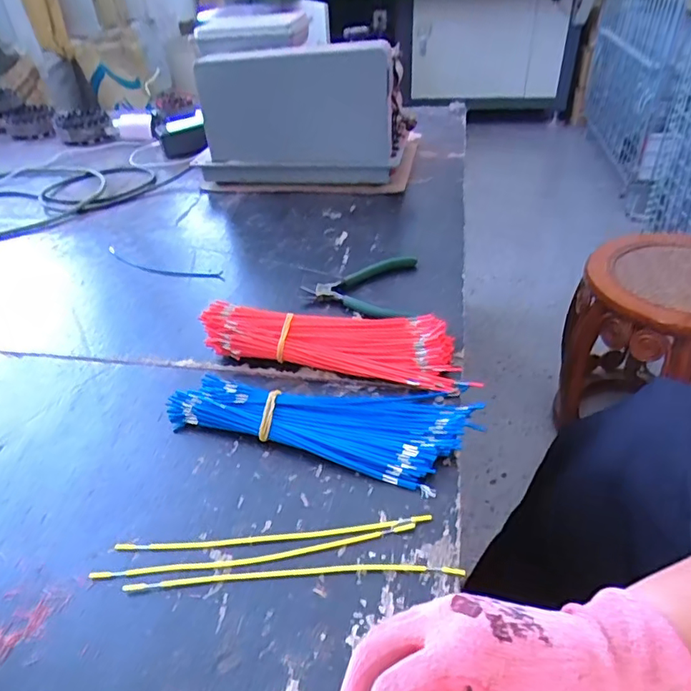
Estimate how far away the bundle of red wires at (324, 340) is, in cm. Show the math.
Endpoints: (205, 340), (481, 385)
Actual size ≈ 28.1 cm
Apparent size = sqrt((481 - 205)^2 + (385 - 340)^2) = 280 px
Focal length ≈ 530 px
Distance = focal length * actual size / apparent size = 530 * 28.1 / 280 = 53.2 cm
